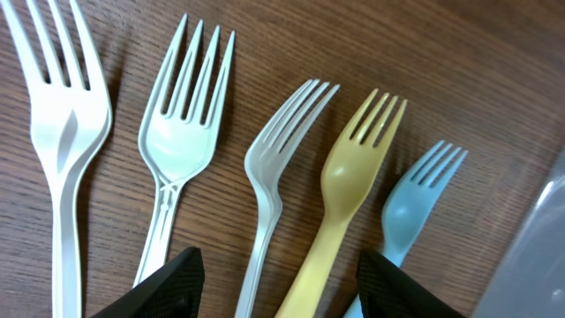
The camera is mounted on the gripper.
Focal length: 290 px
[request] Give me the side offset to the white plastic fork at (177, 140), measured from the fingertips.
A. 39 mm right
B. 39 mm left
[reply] B. 39 mm left
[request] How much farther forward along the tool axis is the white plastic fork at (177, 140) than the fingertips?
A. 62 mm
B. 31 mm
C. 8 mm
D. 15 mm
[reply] B. 31 mm
